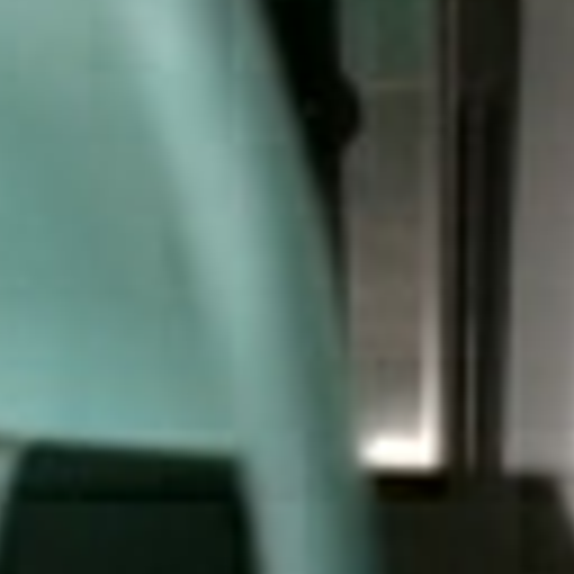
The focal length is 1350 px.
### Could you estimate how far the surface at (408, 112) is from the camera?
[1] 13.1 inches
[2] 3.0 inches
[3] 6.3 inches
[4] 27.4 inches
[3]

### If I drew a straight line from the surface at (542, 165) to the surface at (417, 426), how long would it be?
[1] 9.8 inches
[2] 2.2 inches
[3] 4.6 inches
[2]

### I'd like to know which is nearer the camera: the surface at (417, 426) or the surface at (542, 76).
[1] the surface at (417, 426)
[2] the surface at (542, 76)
[1]

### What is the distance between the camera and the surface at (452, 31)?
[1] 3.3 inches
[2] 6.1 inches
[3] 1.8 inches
[2]

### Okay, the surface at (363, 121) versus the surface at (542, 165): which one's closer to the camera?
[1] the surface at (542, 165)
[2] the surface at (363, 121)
[2]

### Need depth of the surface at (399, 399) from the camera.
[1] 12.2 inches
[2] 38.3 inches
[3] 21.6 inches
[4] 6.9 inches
[4]

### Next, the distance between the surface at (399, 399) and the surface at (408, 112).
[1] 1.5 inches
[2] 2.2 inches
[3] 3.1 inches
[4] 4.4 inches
[1]

